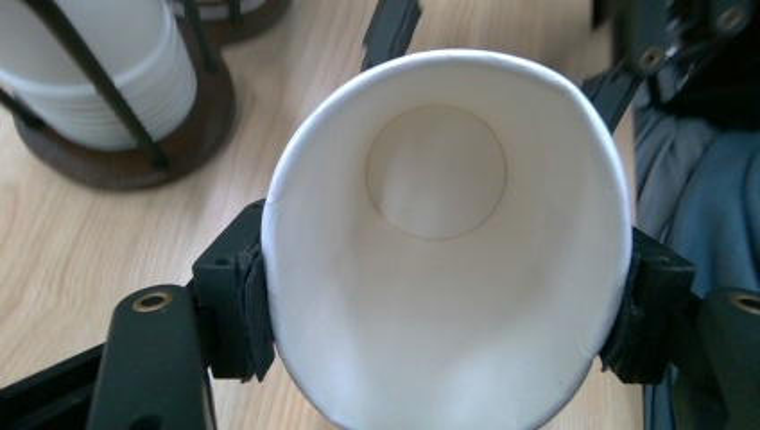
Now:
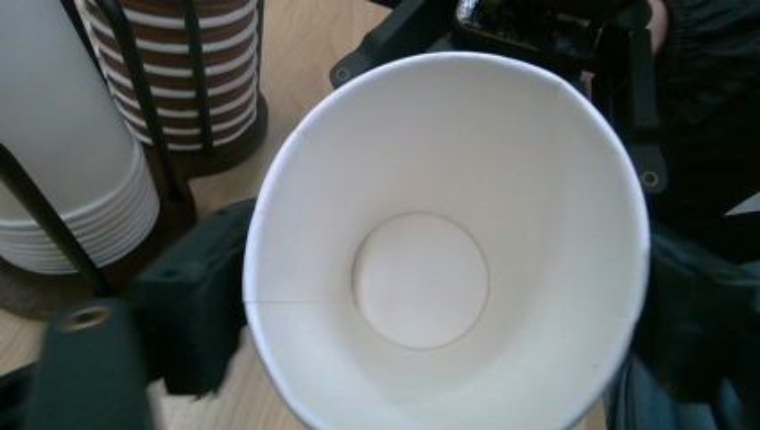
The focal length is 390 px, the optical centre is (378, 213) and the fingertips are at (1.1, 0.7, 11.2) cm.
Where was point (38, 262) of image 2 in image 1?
[98, 137]
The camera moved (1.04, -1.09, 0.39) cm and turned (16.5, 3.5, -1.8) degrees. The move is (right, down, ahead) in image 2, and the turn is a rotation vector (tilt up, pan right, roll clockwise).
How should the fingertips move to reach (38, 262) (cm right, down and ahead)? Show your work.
Match in image 1: (98, 137)
Lens distortion: small
With the camera's turn undone = (98, 137) rotated by (-16.5, -3.5, 1.8) degrees = (67, 240)
Shift in x = 67 - 38 = 29 px
Pixels from centre = 67 - 378 = -311 px
Depth = (focal length · move right - pixels from centre · move ahead) / shift = (390 · 1.04 - (-311) · 0.39) / 29 = (405.6 - (-121.29)) / 29 = 526.89 / 29 = 18.2 cm
Right of the camera ≈ -16.1 cm
Down from the camera ≈ 2.3 cm
Offset = (right, down, depth) - fingertips = (-16.1, 2.3, 18.2) - (1.1, 0.7, 11.2) = (-17.2, 1.6, 7.0) cm
Between the fingers? no
